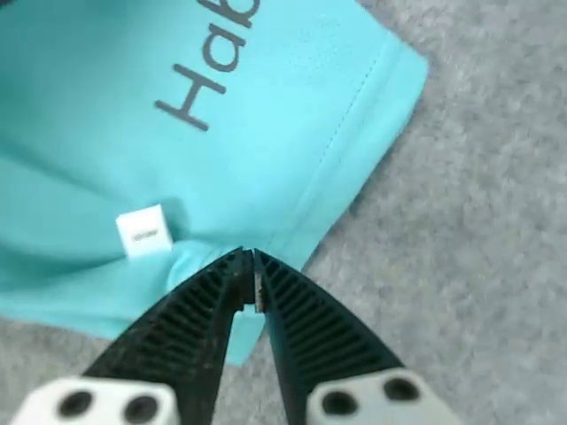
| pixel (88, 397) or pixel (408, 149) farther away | pixel (408, 149) |
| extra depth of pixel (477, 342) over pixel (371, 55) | 46 mm |
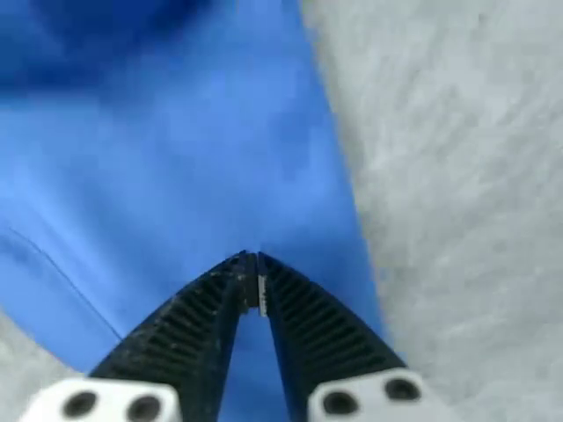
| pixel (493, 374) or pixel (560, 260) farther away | pixel (493, 374) |
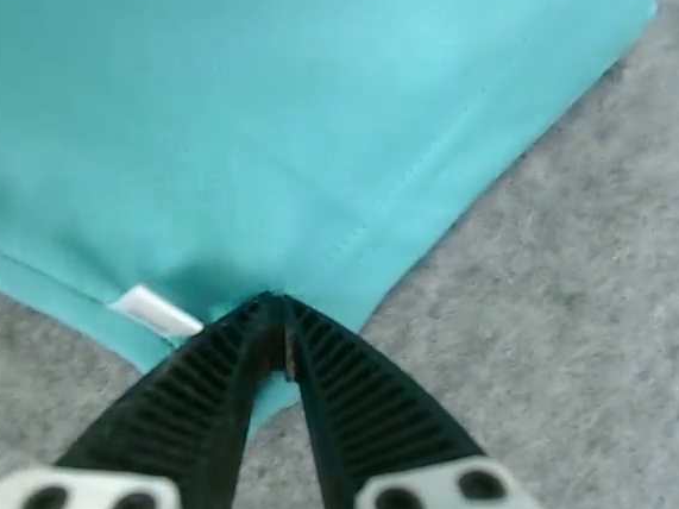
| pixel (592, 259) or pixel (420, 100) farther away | pixel (592, 259) |
